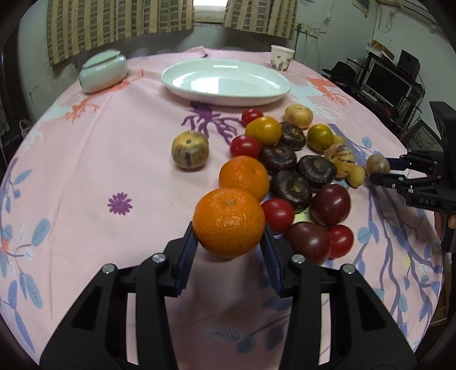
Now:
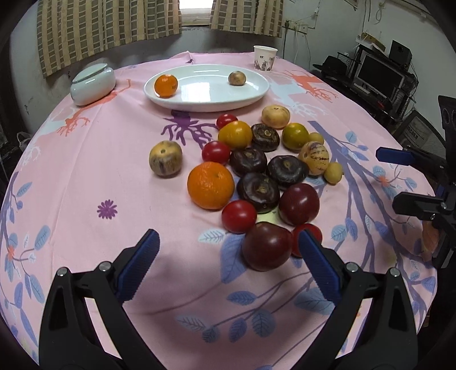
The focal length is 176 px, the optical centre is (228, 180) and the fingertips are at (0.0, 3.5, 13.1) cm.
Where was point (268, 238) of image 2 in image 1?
[310, 239]
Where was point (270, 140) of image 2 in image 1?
[298, 139]
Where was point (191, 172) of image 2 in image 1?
[224, 166]
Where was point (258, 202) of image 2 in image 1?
[294, 201]
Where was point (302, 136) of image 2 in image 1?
[328, 137]
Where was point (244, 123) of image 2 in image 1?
[273, 120]
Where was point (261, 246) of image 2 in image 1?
[305, 247]
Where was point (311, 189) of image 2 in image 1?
[344, 191]
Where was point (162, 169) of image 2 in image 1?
[188, 161]
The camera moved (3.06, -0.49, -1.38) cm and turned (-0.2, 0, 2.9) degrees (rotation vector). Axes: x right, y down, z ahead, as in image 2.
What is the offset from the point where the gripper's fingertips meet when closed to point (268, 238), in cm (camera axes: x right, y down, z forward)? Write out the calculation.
Match in image 1: (310, 239)
Lens distortion: too large to triangulate
Depth by eye ≈ 11.8 cm
Right of the camera ≈ 2.9 cm
Down from the camera ≈ 4.1 cm
From the fingertips = (right, down, depth) - fingertips = (2.9, 4.1, 11.8) - (0.0, 3.5, 13.1) = (2.9, 0.6, -1.3) cm
Between the fingers? maybe
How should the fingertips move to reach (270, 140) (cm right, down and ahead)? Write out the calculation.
Match in image 1: (298, 139)
Lens distortion: too large to triangulate
Depth by eye ≈ 21.7 cm
Right of the camera ≈ 5.5 cm
Down from the camera ≈ -5.2 cm
From the fingertips = (right, down, depth) - fingertips = (5.5, -5.2, 21.7) - (0.0, 3.5, 13.1) = (5.5, -8.7, 8.6) cm
Between the fingers? no
